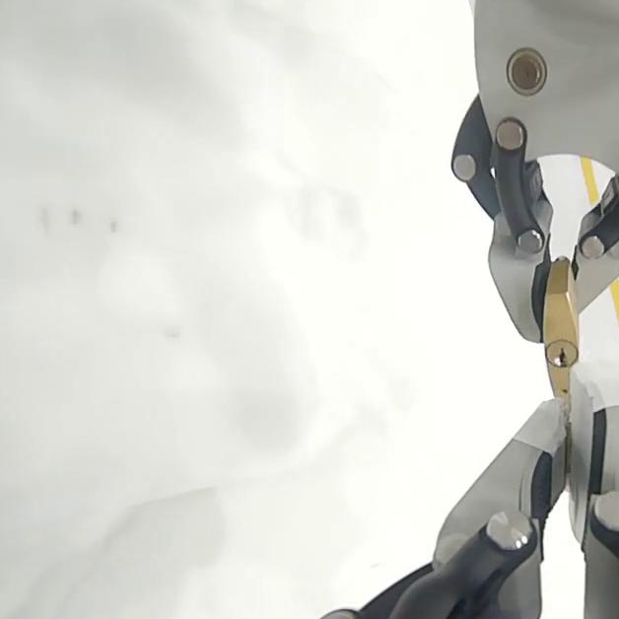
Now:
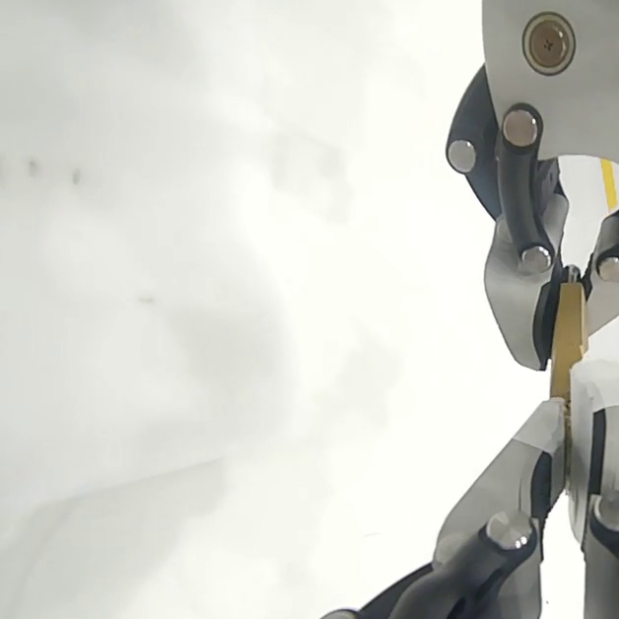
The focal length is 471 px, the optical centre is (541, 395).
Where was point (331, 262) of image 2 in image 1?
[340, 303]
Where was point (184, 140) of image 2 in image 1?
[210, 196]
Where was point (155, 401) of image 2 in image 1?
[175, 426]
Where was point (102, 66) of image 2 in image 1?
[140, 133]
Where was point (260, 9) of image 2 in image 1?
[278, 87]
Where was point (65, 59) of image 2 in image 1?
[108, 126]
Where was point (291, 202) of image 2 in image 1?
[304, 250]
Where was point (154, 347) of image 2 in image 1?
[176, 376]
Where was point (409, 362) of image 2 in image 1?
[413, 396]
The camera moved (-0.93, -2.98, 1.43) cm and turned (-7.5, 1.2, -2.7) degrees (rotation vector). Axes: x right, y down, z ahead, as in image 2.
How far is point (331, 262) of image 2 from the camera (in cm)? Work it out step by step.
Match in image 1: (340, 303)
Lens distortion: small
With the camera's turn undone = (340, 303) rotated by (7.5, -1.2, 2.7) degrees = (327, 226)
Disparity in y = 226 - 262 = -36 px
Pixels from centre = 226 - 395 = -169 px
Depth = (focal length × move down - pixels from centre × move ahead) / disparity = (471 × (-2.98) - (-169) × 1.43) / (-36) = (-1403.58 - (-241.67)) / (-36) = -1161.91 / (-36) = 32.3 cm
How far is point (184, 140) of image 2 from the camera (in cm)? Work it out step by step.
Match in image 1: (210, 196)
Lens distortion: too large to triangulate
Depth by eye ≈ 25.0 cm
